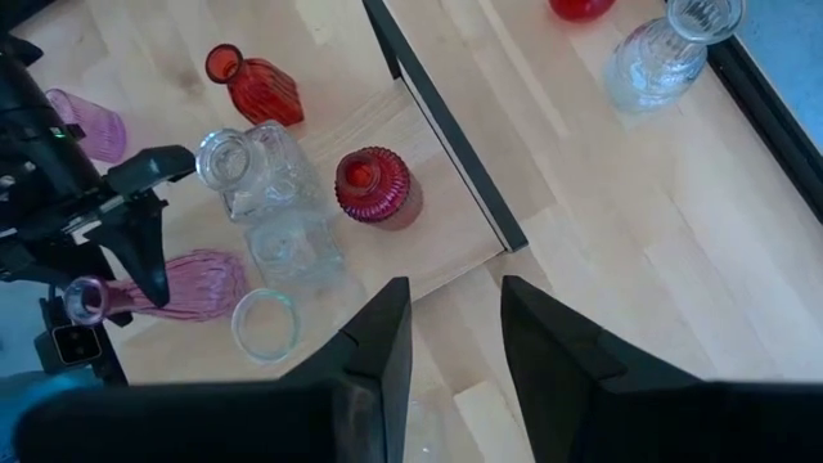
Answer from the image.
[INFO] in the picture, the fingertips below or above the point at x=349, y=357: above
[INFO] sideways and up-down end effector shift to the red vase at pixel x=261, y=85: 15.6 centimeters to the left, 4.4 centimeters up
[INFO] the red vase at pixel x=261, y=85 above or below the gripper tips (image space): above
